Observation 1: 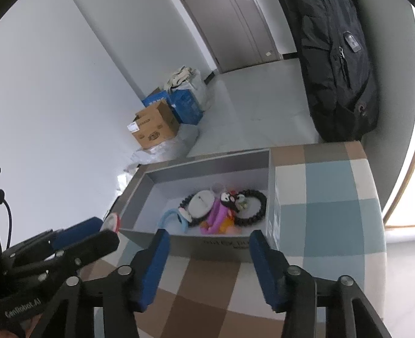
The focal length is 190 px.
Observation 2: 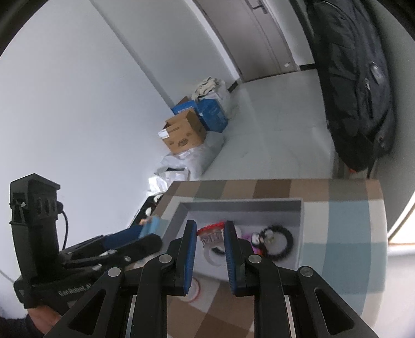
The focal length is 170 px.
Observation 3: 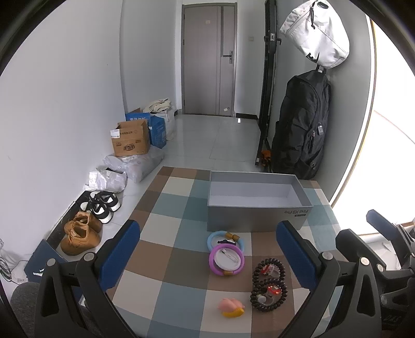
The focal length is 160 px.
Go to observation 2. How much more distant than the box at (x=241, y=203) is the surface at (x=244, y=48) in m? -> Approximately 1.64 m
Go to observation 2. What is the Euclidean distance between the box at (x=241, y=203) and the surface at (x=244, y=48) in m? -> Approximately 2.39 m
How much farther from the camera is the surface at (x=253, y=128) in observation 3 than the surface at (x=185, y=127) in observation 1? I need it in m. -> 0.75 m
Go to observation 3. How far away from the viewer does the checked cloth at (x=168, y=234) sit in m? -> Approximately 0.26 m
